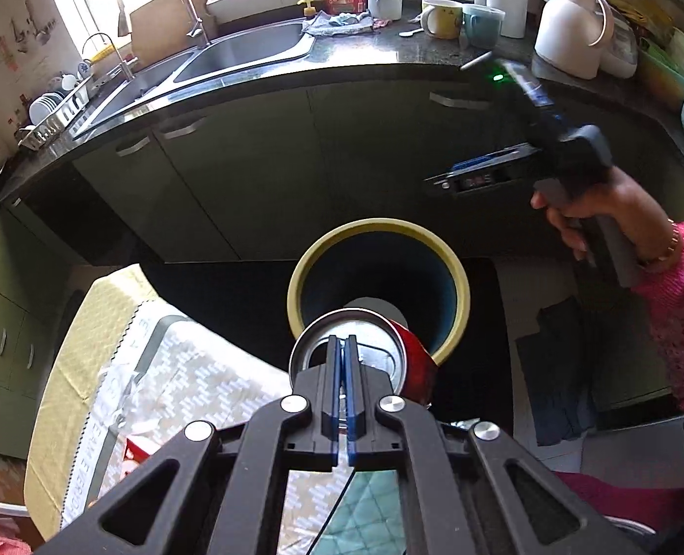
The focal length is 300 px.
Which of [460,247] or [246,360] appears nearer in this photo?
[246,360]

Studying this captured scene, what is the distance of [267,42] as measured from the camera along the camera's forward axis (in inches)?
27.11

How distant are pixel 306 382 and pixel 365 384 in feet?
0.065

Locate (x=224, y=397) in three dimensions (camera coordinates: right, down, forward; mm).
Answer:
(-125, 128, 287)

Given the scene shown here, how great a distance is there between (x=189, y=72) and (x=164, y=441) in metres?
0.882

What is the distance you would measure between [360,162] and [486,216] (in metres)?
0.425

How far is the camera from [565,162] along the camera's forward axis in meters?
0.141

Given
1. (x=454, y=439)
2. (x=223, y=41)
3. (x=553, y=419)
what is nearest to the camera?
(x=454, y=439)

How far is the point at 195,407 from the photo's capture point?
0.284 m

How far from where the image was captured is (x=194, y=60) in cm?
63.9

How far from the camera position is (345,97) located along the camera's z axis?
50.2 cm

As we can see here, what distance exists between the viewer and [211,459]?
5.7cm

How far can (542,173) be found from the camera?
0.507ft

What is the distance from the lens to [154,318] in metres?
0.341

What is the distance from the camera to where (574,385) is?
0.792 m

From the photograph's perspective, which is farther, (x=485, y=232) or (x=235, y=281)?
(x=235, y=281)

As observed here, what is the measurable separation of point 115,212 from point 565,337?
171.6 centimetres

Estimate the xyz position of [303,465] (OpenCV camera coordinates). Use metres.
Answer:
(-0.010, 0.048, 0.066)

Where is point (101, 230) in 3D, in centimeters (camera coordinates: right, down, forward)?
(-100.4, -19.0, 95.7)

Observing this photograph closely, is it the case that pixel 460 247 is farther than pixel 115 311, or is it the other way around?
pixel 460 247

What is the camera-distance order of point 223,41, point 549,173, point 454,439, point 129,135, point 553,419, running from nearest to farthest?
point 454,439
point 549,173
point 129,135
point 223,41
point 553,419

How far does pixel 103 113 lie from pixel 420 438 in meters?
1.167

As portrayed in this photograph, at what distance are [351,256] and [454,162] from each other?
1.265ft
